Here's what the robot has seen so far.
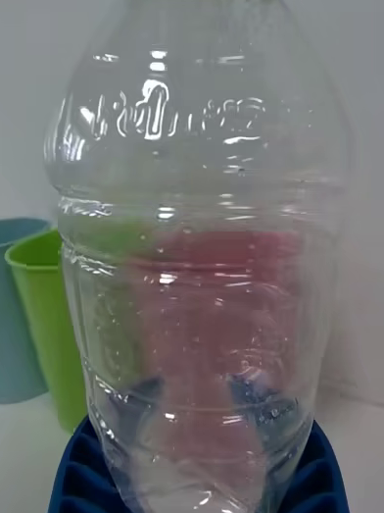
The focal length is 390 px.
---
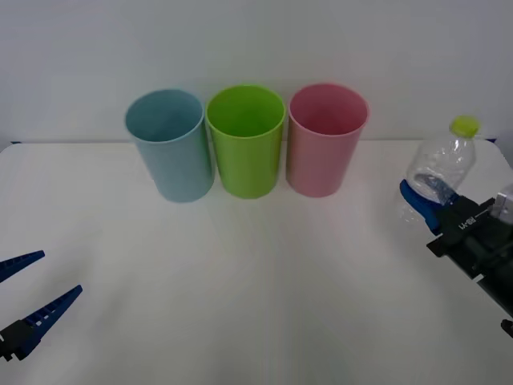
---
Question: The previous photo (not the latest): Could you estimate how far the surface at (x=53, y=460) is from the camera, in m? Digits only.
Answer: 0.424

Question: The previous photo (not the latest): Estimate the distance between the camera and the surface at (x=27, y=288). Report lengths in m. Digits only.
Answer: 0.393

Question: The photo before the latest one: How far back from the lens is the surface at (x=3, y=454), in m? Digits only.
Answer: 0.438

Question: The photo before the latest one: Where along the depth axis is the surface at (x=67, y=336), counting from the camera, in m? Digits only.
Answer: 0.404

